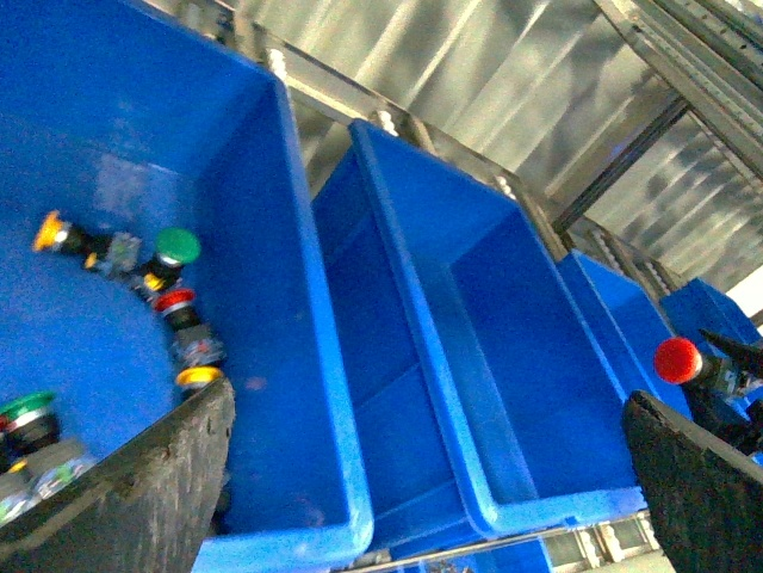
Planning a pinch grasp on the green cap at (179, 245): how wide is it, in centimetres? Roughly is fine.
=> 4 centimetres.
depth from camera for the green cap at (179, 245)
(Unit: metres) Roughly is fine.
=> 0.43 metres.
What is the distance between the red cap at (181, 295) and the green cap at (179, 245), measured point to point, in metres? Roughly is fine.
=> 0.05 metres.
